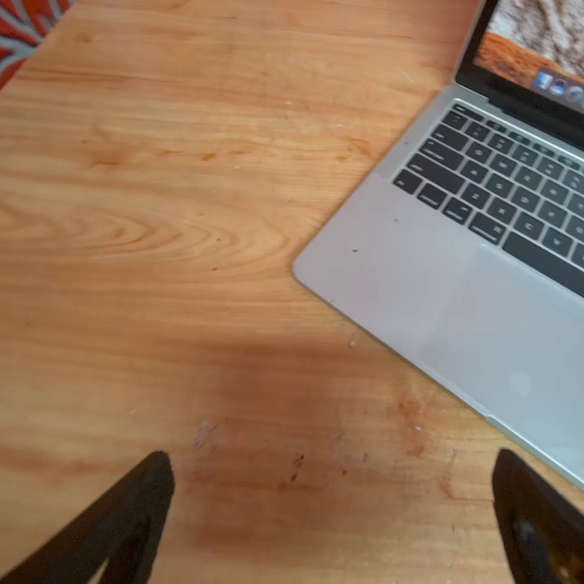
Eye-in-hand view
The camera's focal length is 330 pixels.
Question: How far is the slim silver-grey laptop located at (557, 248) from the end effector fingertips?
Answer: About 19.5 cm.

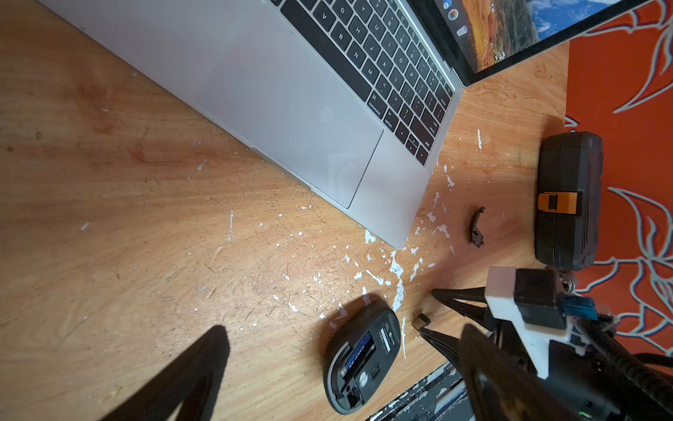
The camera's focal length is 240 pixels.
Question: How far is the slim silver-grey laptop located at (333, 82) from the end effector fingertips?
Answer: About 18.0 cm.

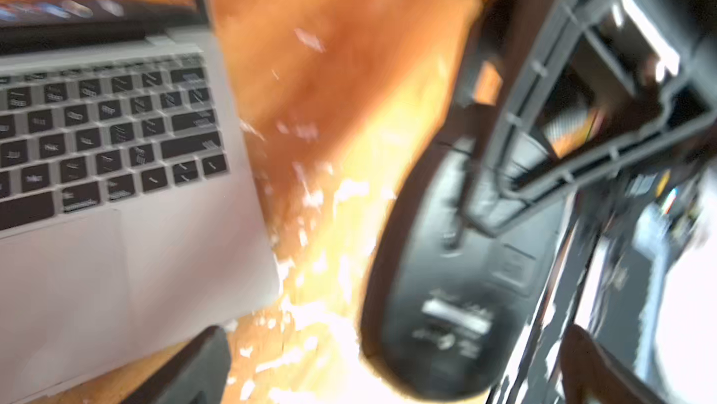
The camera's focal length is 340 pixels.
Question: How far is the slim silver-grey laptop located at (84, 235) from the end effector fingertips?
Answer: About 22.5 cm.

